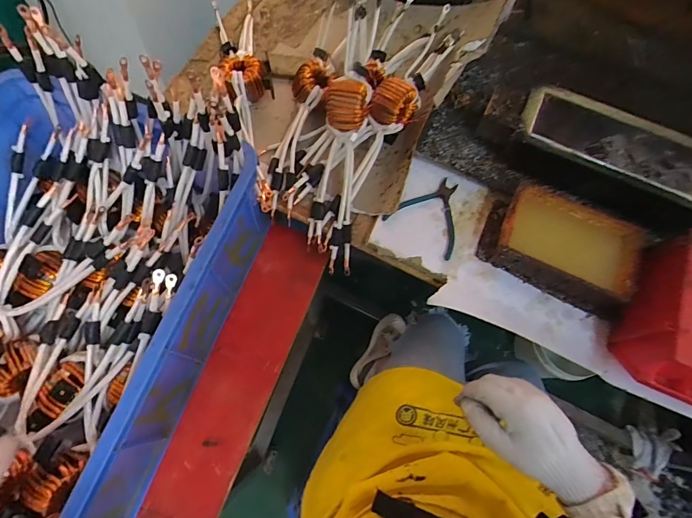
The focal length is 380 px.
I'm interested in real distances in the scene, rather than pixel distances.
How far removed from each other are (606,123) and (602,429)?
1.051 metres

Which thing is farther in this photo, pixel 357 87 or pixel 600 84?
pixel 600 84

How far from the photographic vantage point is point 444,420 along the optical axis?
558mm

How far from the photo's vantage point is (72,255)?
55.5 centimetres

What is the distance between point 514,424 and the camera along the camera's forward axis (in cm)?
37.9

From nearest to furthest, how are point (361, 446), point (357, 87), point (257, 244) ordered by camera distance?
point (361, 446) < point (357, 87) < point (257, 244)

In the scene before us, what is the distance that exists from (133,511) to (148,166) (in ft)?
1.644

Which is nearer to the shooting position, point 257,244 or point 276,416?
point 257,244

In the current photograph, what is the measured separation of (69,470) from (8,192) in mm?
450

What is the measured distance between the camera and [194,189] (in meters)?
0.642

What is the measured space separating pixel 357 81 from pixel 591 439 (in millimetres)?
1435

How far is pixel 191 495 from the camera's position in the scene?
1.857ft

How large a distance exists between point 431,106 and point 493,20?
0.208m

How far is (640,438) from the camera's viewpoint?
1.189 meters

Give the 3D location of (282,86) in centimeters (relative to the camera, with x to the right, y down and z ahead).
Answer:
(-12.8, -34.5, 75.8)

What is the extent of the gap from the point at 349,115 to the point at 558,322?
1.578 feet

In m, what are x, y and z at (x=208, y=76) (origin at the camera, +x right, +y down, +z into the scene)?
(-0.277, -0.368, 0.765)

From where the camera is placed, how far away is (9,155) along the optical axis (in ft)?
1.974

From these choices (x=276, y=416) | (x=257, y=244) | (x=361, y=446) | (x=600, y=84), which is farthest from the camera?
(x=276, y=416)

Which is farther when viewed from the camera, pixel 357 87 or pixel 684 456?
pixel 684 456

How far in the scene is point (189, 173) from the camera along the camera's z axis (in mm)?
564

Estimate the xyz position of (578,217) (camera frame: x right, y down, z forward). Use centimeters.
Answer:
(39.0, -6.9, 63.8)

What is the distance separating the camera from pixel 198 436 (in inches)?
23.26
